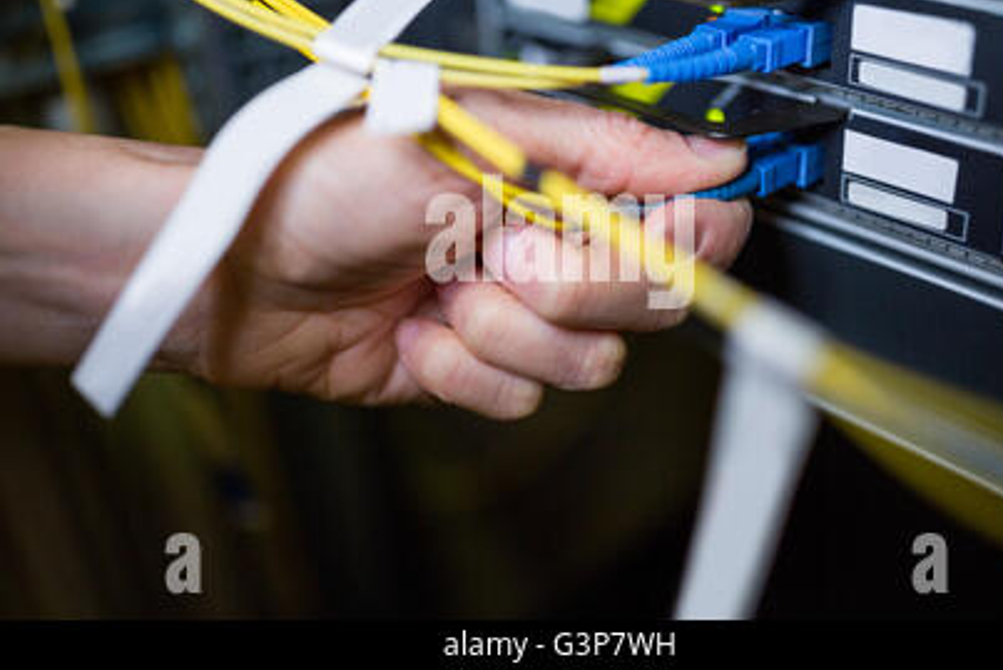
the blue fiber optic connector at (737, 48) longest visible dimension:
56 millimeters
